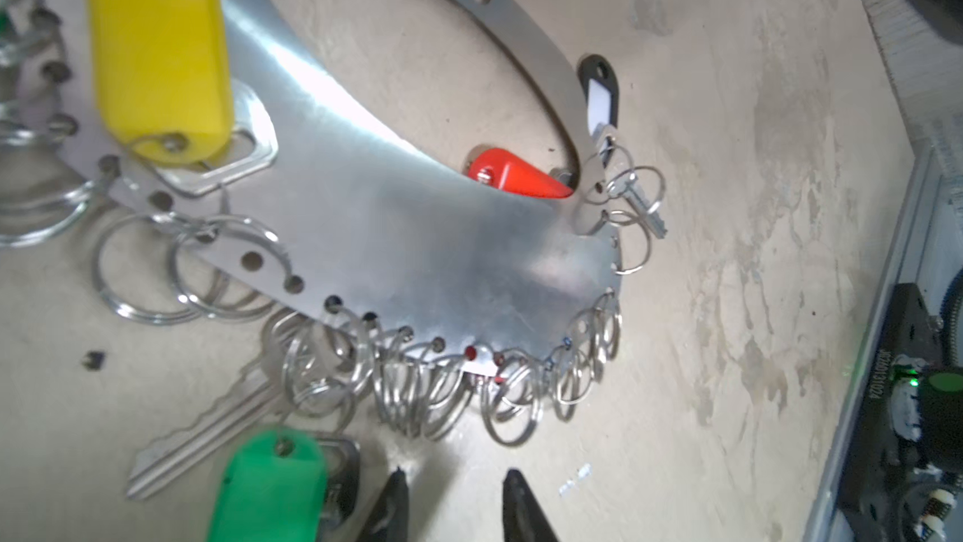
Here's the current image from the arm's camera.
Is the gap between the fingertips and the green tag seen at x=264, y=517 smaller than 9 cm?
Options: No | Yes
Yes
